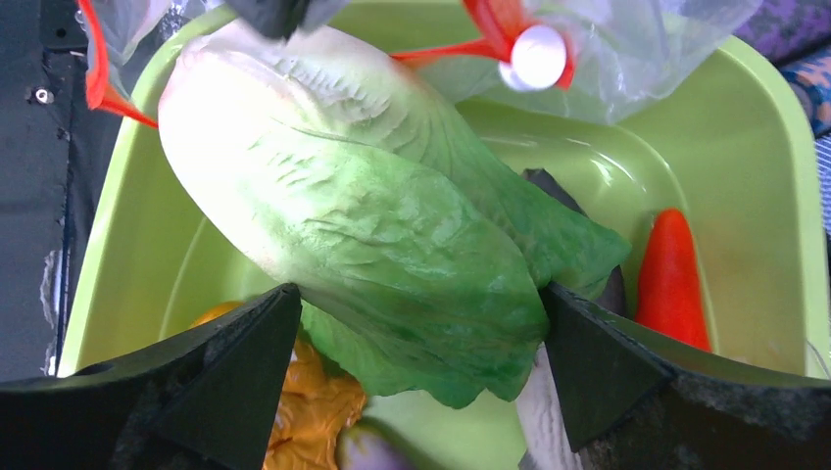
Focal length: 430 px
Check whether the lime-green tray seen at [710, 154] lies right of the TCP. yes
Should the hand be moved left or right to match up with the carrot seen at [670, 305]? right
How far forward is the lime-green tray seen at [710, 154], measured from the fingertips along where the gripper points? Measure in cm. 6.8
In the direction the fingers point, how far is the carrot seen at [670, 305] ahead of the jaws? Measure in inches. 0.6
